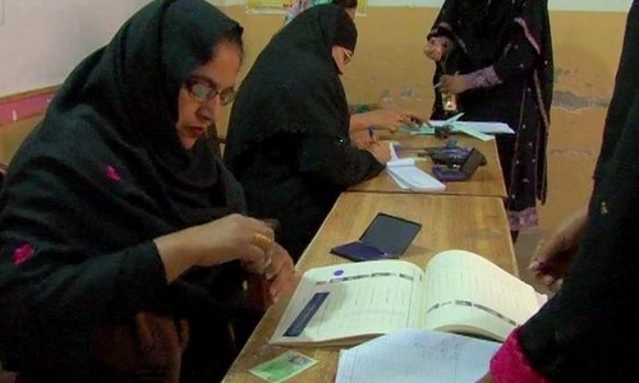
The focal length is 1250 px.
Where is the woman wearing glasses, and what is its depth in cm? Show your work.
Location: (299, 125)
Edge pixels: (294, 258), (312, 8)
Size in the image = √((312 − 294)² + (258 − 8)²) = 251 px
Real size ≈ 75.0 cm
Depth = focal length × real size / size in the image = 1250 × 75.0 / 251 = 373.5 cm
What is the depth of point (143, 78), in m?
2.817
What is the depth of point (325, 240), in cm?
323.4
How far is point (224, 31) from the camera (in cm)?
289.0
